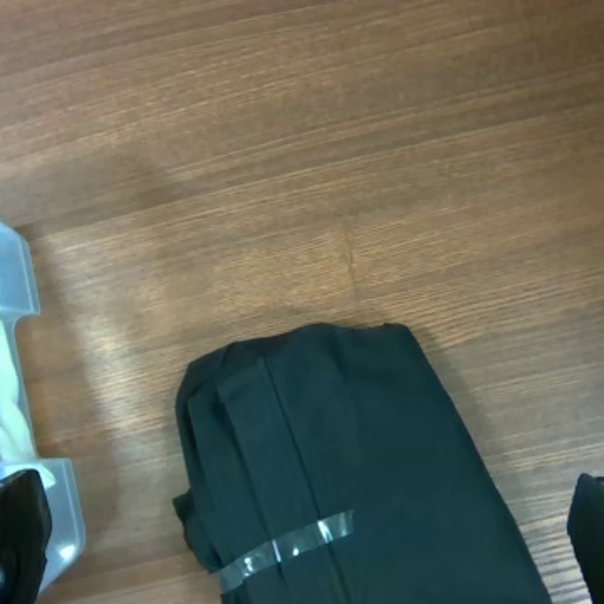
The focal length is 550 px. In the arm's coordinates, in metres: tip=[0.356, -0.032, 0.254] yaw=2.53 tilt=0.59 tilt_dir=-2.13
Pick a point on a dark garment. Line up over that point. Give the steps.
Dark garment: at (324, 435)
Spot straight below the gripper: (337, 421)
Error right in the picture ≈ -0.007 m
Error up in the picture ≈ -0.007 m
Picture right, in the arm's axes = (cos(yaw), sin(yaw)) = (cos(2.53), sin(2.53)) = (-0.819, 0.574)
Picture up, in the arm's axes = (-sin(yaw), cos(yaw)) = (-0.574, -0.819)
Move = error right · picture right + error up · picture up = -0.007 · (-0.819, 0.574) + (-0.007) · (-0.574, -0.819) = (0.010, 0.002) m
Target = tip + move = (0.356, -0.032) + (0.010, 0.002) = (0.366, -0.030) m
Length of the move = √(0.010² + 0.002²) = 0.010 m
Already lined up (within 0.02 m)? 0.010 < 0.02, so yes
